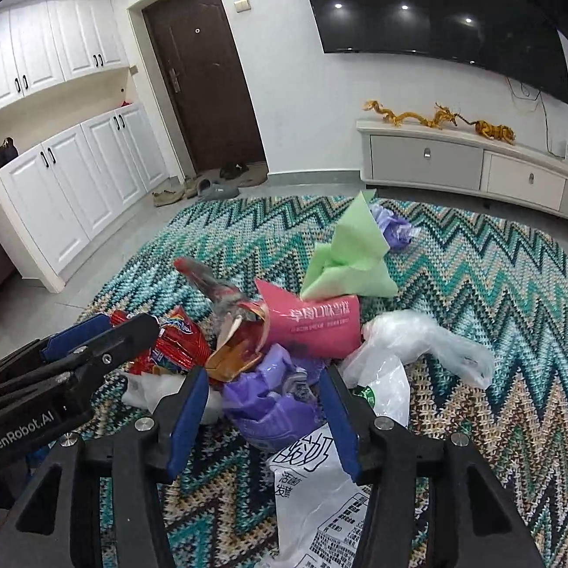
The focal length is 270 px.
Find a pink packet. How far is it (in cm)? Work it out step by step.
Pixel: (325, 328)
Edge pixels: (300, 356), (309, 301)
Span in the image = sqrt((309 - 300)**2 + (356 - 301)**2) = 56 px
Real span ~ 3.1 cm
Distance from the camera = focal length * real span / span in the image = 270 * 3.1 / 56 = 14.9 cm
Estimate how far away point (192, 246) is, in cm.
32.2
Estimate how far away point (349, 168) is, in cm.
139.5
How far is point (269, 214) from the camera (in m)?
0.330
